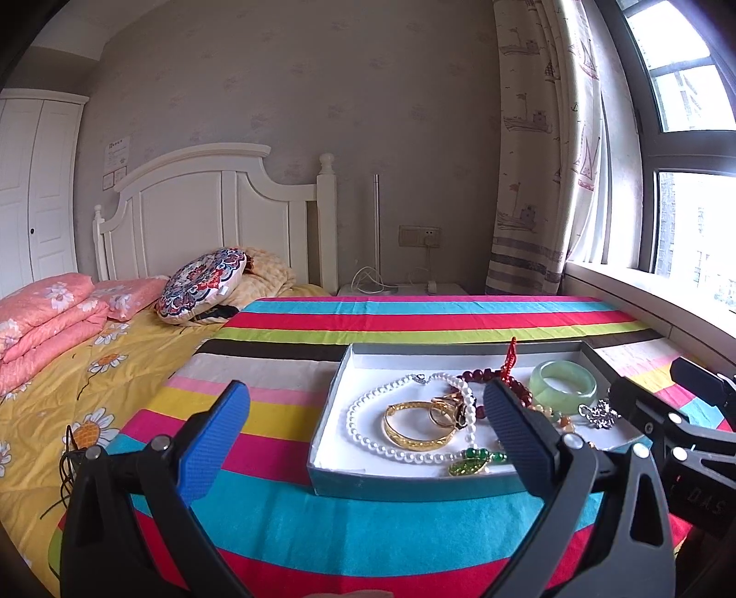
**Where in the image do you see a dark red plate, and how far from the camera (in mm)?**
dark red plate not visible

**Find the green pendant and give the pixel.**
[469, 465]

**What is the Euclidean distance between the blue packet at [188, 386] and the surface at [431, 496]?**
no blue packet in view

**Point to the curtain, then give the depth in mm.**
[538, 184], 776 millimetres

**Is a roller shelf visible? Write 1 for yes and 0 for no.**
0

